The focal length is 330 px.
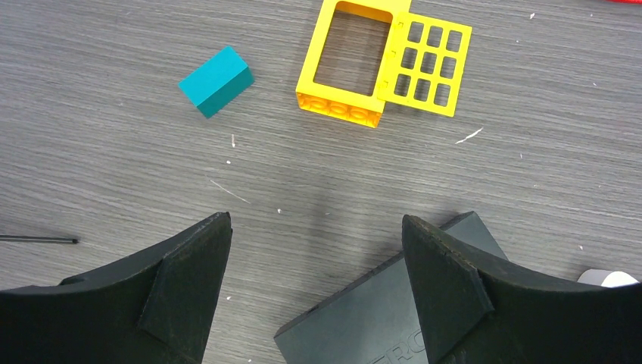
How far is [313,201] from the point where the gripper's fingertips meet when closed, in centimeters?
9.9

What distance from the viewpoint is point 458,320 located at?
90 millimetres

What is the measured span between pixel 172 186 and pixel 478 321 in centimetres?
23.5

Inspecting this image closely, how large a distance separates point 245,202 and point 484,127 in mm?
195

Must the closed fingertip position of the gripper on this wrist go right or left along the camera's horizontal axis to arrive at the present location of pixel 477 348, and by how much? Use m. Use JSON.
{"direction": "right", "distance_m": 0.041}

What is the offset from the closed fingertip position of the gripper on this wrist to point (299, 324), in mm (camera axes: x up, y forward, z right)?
(-72, 59, -11)

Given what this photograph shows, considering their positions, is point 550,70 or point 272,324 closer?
point 272,324

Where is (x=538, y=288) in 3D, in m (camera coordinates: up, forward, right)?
(-0.021, 0.065, 0.044)

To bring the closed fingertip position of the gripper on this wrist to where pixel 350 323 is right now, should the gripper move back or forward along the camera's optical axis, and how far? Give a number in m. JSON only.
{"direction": "forward", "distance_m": 0.059}

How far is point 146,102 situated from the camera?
267 millimetres

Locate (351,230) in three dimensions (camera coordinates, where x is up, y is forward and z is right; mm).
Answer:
(-35, 243, 23)

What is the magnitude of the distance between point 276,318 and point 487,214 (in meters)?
0.173

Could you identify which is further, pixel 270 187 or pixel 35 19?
pixel 35 19

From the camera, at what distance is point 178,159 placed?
0.844 feet

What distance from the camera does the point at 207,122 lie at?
263mm

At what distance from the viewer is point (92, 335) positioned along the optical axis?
6.0cm

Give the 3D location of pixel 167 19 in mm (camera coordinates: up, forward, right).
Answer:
(143, 282, -133)

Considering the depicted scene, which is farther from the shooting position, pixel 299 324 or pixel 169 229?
pixel 169 229

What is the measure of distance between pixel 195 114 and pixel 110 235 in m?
0.113

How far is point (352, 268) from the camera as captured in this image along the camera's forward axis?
0.782 feet

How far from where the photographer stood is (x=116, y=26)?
0.924 ft

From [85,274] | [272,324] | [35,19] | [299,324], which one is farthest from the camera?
[35,19]

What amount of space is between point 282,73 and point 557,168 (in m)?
0.229

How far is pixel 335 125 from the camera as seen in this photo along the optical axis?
0.260 metres

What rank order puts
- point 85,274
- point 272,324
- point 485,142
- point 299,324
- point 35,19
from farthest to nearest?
point 35,19 > point 485,142 > point 272,324 > point 299,324 > point 85,274

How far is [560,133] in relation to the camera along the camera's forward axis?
254mm

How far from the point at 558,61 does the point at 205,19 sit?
0.298m
